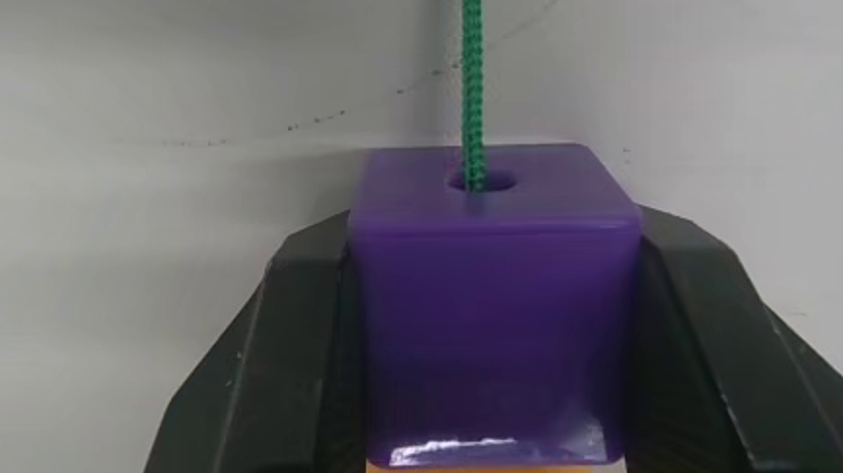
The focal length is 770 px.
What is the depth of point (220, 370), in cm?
6.7
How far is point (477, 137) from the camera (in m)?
0.087
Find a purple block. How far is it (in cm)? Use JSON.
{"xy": [497, 292], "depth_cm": 7.6}
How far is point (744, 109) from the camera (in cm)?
9.5
